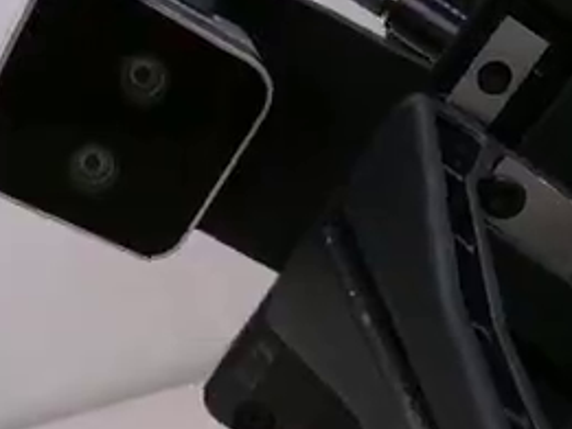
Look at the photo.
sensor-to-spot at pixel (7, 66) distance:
0.14 m.
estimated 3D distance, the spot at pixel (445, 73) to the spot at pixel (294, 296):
0.05 m.
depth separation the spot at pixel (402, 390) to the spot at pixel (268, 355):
0.06 m.
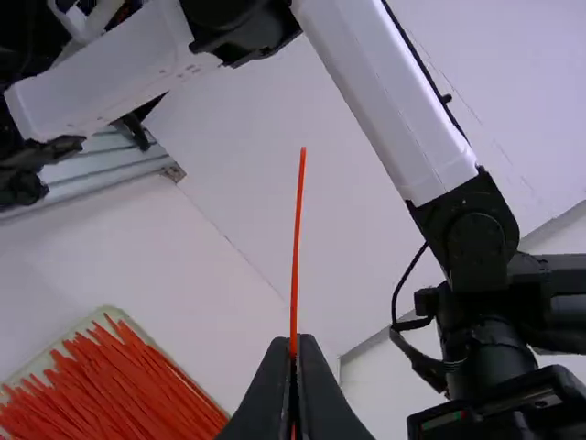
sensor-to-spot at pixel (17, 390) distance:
0.36 m.
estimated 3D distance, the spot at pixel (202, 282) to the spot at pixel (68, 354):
0.30 m.
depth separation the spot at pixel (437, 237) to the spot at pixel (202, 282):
0.45 m.
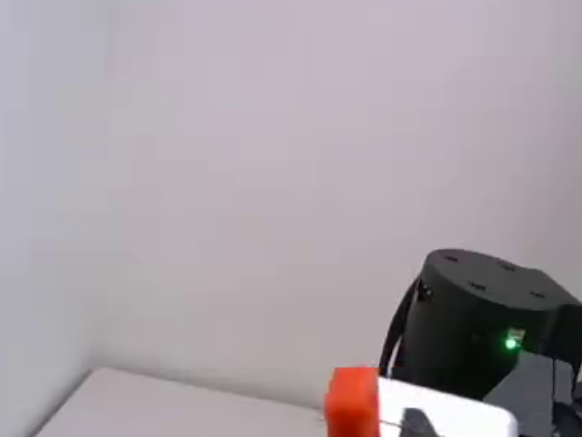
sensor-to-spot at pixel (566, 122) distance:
0.86 m.
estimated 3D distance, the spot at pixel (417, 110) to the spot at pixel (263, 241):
0.30 m.
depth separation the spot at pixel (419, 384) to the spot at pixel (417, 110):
0.64 m.
